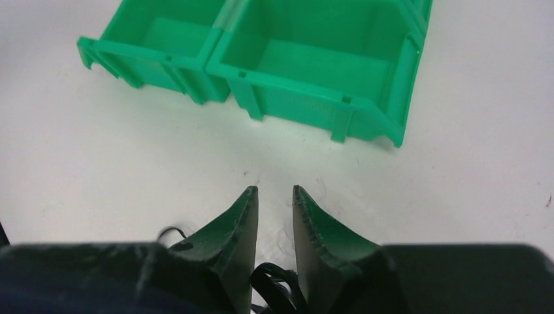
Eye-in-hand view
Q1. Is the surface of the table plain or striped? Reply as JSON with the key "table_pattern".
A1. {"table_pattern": "plain"}

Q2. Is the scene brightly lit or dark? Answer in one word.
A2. Bright

Q3. What's the z-distance of the spot at pixel (9, 184) from the camera? (Unit: centimeters)
A3. about 31.9 centimetres

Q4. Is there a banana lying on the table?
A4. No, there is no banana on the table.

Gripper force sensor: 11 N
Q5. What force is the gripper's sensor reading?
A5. The gripper's force sensor reads 11 N.

